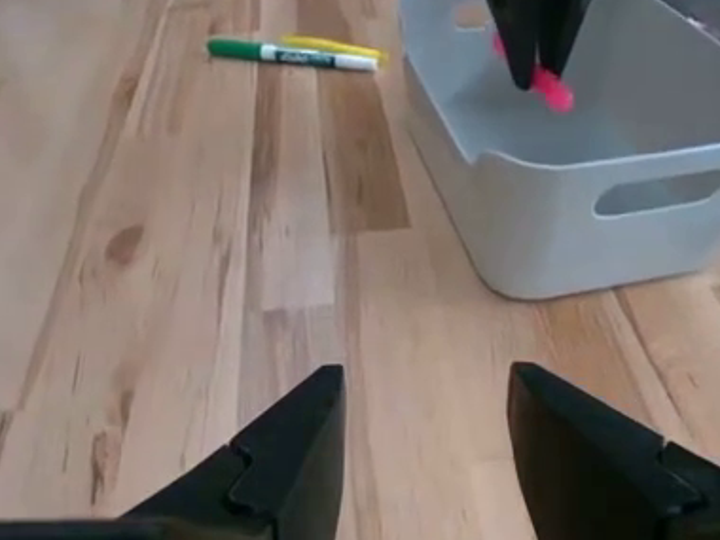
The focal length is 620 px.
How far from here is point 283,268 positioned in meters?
0.310

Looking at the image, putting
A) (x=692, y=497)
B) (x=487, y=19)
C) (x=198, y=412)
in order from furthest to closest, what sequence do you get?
(x=487, y=19), (x=198, y=412), (x=692, y=497)

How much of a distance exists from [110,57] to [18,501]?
37.8cm

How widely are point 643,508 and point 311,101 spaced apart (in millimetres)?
400

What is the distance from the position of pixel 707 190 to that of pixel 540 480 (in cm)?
22.4

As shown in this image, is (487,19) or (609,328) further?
(487,19)

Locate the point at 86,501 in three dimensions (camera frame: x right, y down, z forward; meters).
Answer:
(-0.100, 0.085, 0.224)

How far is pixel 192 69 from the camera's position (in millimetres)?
473

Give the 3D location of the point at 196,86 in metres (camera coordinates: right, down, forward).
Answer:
(-0.120, -0.135, 0.455)

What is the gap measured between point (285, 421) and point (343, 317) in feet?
0.665

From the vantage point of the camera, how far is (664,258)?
27.9 centimetres

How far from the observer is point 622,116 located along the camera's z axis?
371 millimetres

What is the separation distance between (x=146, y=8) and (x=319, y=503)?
1.931 feet

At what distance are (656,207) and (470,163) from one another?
0.281 feet

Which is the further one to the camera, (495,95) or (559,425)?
(495,95)

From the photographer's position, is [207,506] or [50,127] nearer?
[207,506]

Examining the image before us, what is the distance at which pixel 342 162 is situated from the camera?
1.227 ft

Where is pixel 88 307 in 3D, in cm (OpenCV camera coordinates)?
(-13.0, 1.8, 29.5)

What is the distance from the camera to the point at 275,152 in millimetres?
386

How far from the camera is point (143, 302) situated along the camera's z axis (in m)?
0.297

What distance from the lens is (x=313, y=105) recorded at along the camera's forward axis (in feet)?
1.400

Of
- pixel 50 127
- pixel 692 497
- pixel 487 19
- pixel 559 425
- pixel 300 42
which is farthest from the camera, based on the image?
pixel 300 42

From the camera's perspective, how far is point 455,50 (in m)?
0.392
